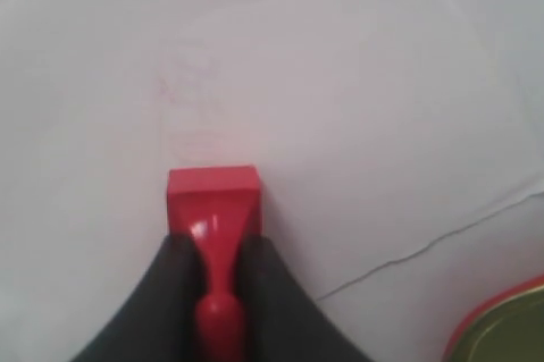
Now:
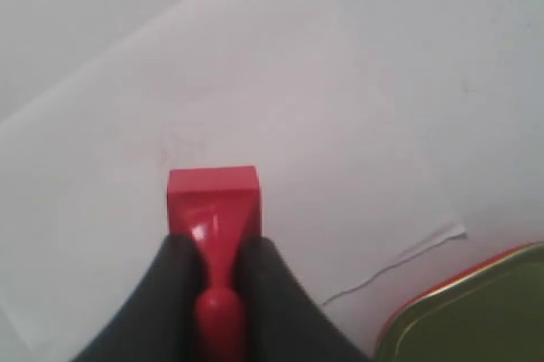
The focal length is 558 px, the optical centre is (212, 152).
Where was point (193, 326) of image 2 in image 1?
on the gripper
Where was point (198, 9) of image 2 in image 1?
out of view
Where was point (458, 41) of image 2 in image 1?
out of view
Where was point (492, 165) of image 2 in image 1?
out of view
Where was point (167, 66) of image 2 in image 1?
out of view
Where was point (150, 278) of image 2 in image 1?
on the gripper
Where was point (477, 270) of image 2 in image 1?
out of view
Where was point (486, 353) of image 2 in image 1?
out of view
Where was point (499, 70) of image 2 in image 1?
out of view
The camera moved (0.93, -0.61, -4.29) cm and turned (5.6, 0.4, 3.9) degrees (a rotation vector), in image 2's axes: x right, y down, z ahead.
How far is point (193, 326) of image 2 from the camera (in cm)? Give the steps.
Match in image 1: it moves with the camera, so can't triangulate
Depth: about 10.3 cm
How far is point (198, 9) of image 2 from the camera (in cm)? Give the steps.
Match in image 1: out of view, so can't triangulate
Depth: about 17.6 cm
